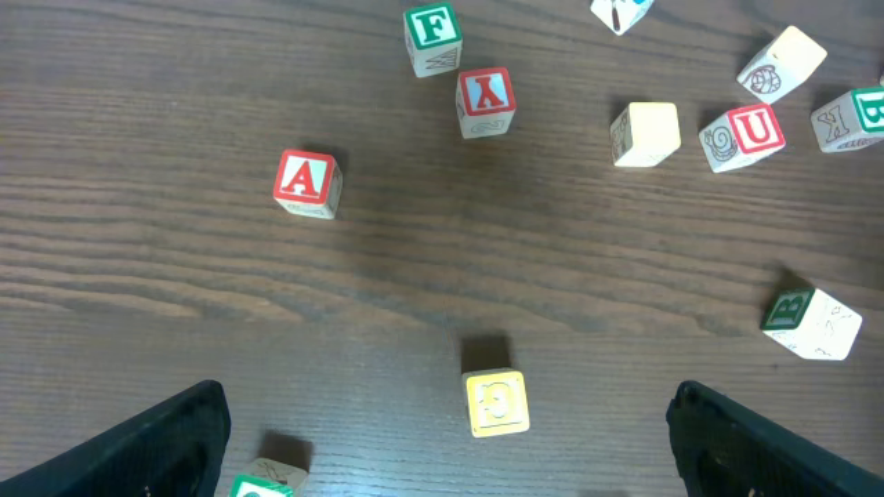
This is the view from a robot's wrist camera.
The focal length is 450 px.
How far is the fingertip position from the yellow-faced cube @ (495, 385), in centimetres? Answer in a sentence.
The gap between the jaw tips and the yellow-faced cube @ (495, 385) is about 14.5 centimetres.
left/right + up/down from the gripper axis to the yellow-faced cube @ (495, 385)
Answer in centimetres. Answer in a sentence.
The in-plane displacement from the gripper axis to the yellow-faced cube @ (495, 385) amounts to 2.7 centimetres right and 9.4 centimetres down.
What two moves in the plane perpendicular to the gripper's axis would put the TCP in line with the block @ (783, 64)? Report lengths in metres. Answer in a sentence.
The alignment correction needed for the block @ (783, 64) in gripper coordinates is 0.215 metres right and 0.054 metres up.
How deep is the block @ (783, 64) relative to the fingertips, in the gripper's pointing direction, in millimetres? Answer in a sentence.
The forward distance from the fingertips along the approach axis to the block @ (783, 64) is 234 millimetres.
